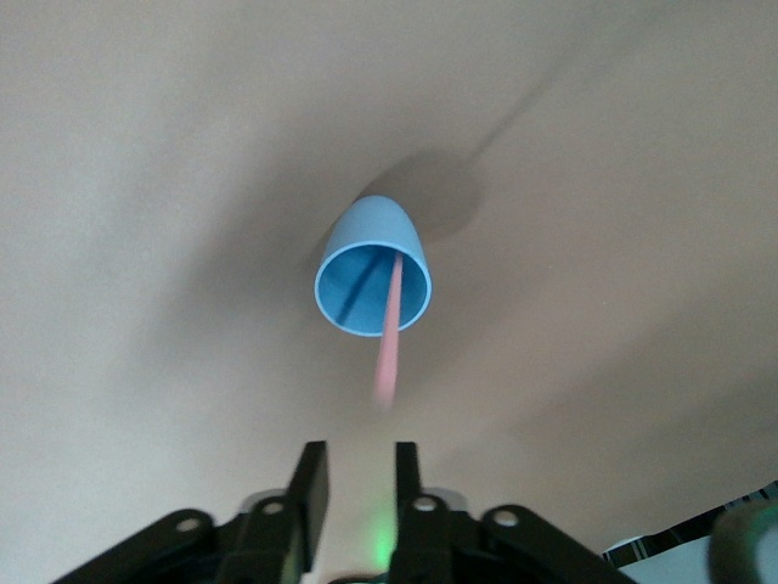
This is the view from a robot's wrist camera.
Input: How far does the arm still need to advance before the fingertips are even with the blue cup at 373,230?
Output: 14.9 centimetres
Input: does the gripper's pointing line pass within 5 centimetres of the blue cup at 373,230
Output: no
